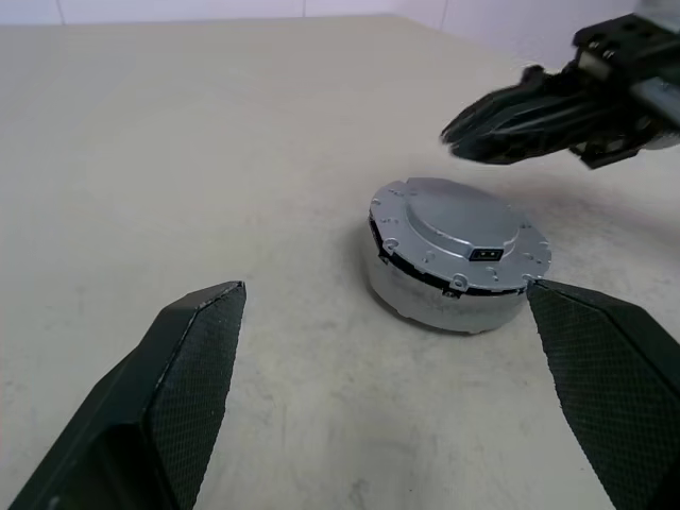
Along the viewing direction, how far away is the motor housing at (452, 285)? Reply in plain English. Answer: The motor housing at (452, 285) sits about 184 mm away.
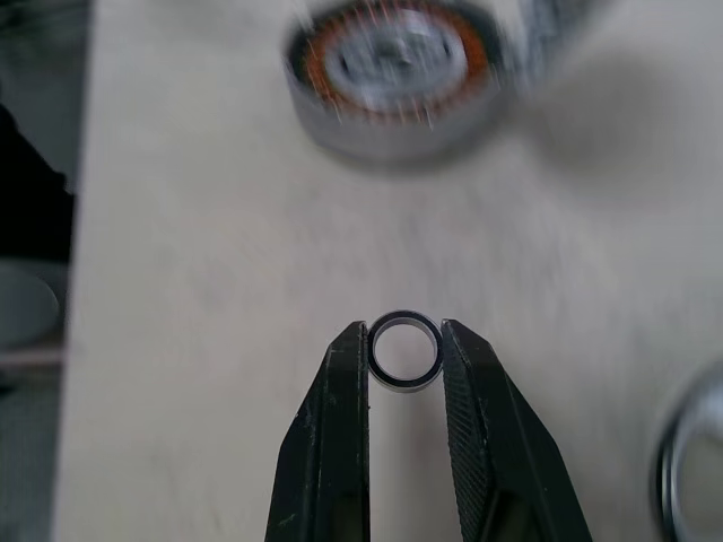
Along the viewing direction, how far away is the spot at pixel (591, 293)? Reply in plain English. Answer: The spot at pixel (591, 293) sits about 172 mm away.
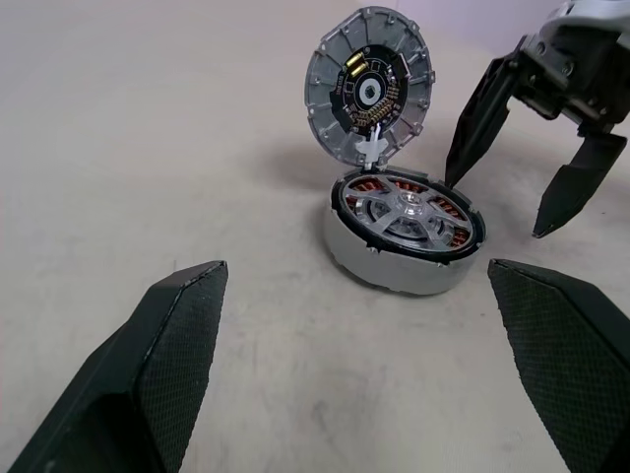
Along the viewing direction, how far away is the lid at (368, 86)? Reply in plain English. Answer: The lid at (368, 86) sits about 221 mm away.
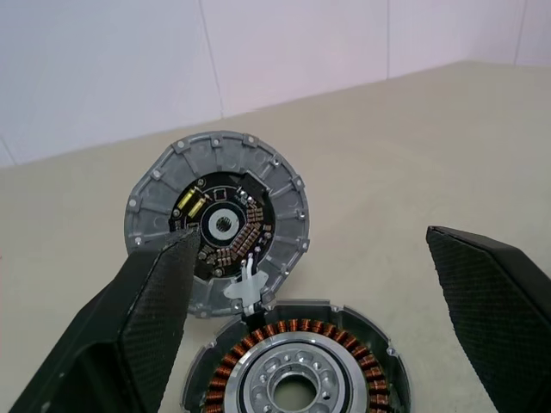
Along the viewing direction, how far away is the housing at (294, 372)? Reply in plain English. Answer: The housing at (294, 372) sits about 162 mm away.
